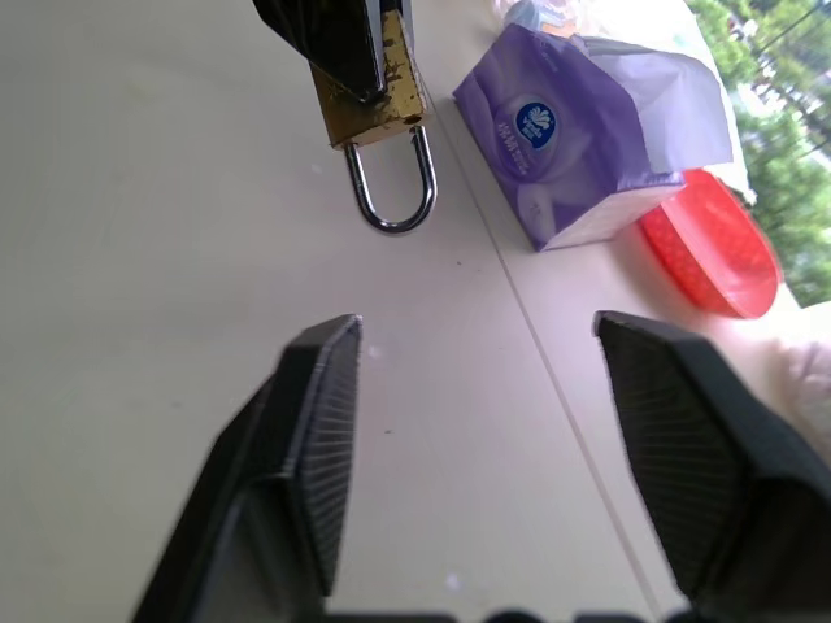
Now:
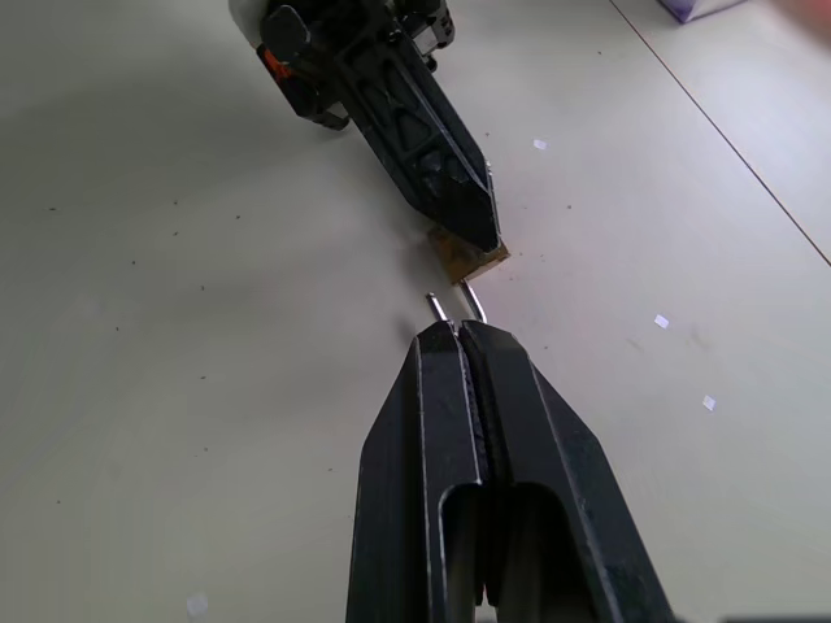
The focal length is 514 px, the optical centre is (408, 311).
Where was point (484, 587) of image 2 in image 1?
on the gripper
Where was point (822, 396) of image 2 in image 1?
out of view
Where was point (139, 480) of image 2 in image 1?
out of view
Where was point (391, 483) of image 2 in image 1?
on the gripper
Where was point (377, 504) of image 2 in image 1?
on the gripper
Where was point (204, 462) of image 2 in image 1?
out of view
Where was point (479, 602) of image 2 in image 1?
on the gripper
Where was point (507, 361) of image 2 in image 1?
on the gripper
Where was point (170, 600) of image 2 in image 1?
out of view
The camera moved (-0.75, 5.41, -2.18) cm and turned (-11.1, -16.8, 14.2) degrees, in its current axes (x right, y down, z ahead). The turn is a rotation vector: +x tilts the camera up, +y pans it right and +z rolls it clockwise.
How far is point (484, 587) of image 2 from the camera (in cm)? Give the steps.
Match in image 1: it moves with the camera, so can't triangulate
Depth by eye ≈ 6.7 cm
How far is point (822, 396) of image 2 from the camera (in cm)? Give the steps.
Match in image 1: out of view, so can't triangulate
Depth by eye ≈ 21.0 cm
